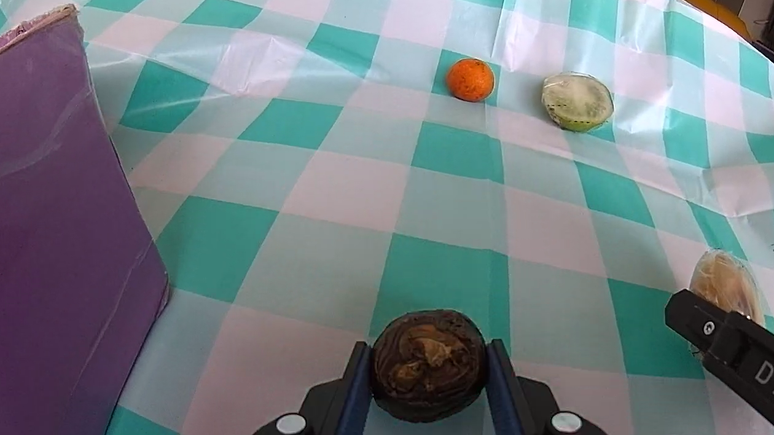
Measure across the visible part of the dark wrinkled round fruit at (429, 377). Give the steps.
Physical size ≈ 3.4 cm
Opposite edges: (429, 311), (429, 421)
Apparent size = 421 - 311 = 110 px
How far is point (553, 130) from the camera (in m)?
0.29
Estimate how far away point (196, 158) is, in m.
0.19
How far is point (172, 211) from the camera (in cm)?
16.2
